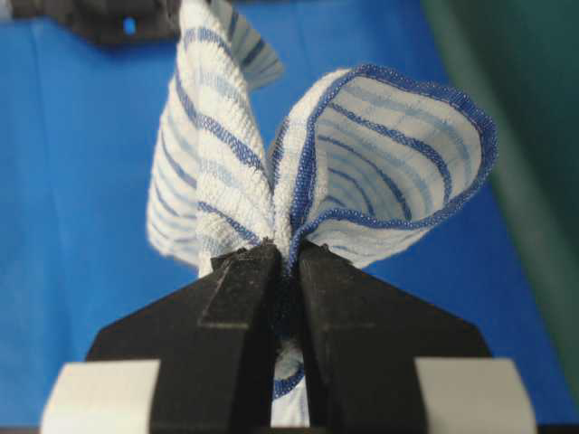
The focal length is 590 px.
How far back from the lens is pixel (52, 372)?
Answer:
around 17.2 inches
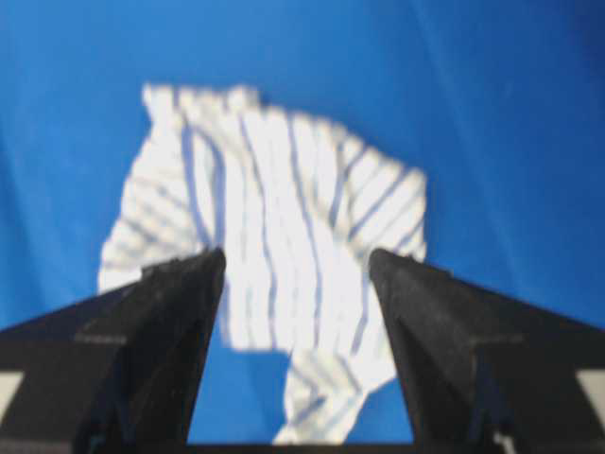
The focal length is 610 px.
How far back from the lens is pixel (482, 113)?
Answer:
around 14.2 inches
